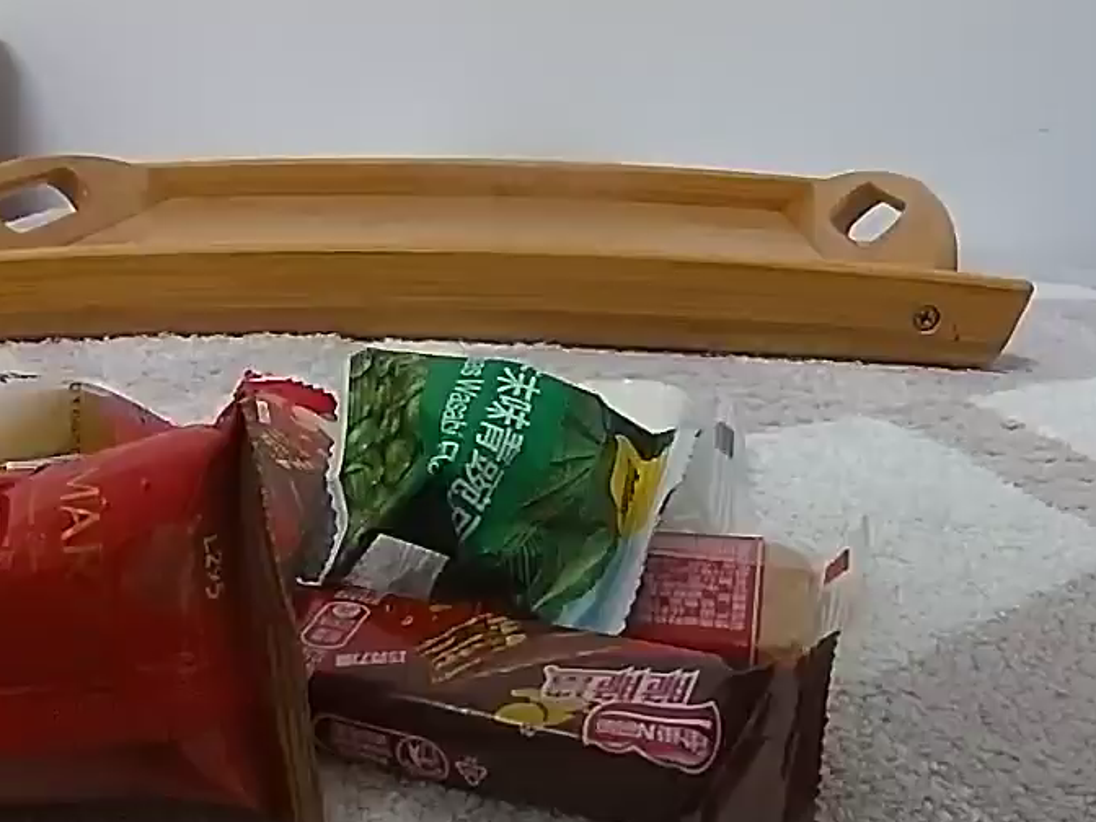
Which one is less deep in the scene, the wooden tray at 478,250 or the red nut bag at 80,625?
Closer: the red nut bag
